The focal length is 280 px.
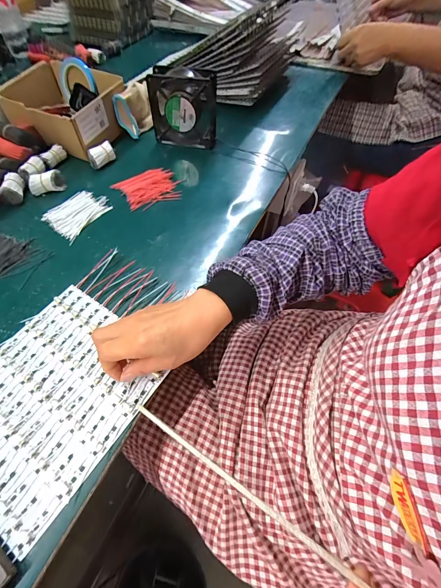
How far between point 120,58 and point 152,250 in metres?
0.798

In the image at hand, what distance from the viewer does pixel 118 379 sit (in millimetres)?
292

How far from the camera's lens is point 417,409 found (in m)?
0.188

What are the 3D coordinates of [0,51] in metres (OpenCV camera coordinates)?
(-0.618, -0.668, 0.751)

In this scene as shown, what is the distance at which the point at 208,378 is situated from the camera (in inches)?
16.87

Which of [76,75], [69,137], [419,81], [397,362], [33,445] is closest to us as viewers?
[397,362]

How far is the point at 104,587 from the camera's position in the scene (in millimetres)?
680

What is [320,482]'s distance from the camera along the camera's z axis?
0.994 feet

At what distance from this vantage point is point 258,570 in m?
0.312

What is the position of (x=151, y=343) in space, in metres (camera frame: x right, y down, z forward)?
(-0.068, 0.048, 0.262)

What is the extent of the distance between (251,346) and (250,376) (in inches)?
1.88

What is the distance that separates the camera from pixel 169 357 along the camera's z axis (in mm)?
274

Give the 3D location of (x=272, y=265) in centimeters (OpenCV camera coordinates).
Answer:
(5.3, -3.0, 32.6)

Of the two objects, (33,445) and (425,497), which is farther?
(33,445)

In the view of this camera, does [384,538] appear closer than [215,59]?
Yes

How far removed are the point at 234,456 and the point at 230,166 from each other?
0.492 m

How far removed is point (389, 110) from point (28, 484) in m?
1.127

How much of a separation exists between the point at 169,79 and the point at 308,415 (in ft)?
1.853

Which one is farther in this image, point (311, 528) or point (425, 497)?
point (311, 528)

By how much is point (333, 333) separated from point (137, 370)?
0.268 m

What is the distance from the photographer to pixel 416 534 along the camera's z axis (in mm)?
179

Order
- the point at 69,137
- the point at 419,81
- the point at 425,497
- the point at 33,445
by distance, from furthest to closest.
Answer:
the point at 419,81 → the point at 69,137 → the point at 33,445 → the point at 425,497

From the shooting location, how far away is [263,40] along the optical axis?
2.132 ft
